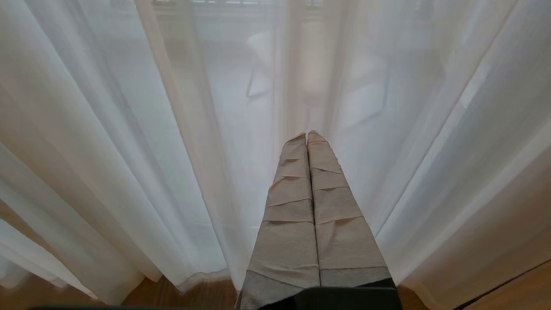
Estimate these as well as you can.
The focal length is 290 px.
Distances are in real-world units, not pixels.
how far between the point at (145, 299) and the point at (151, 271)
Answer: 0.11 meters.
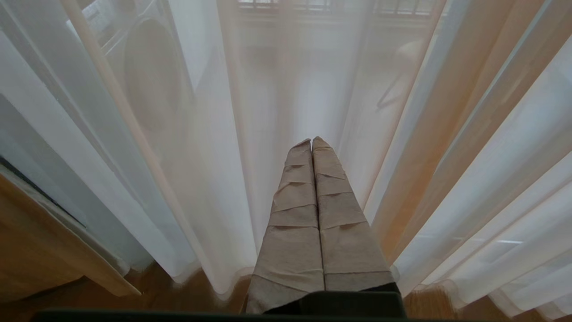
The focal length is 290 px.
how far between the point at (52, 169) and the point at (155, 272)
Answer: 0.58 meters.
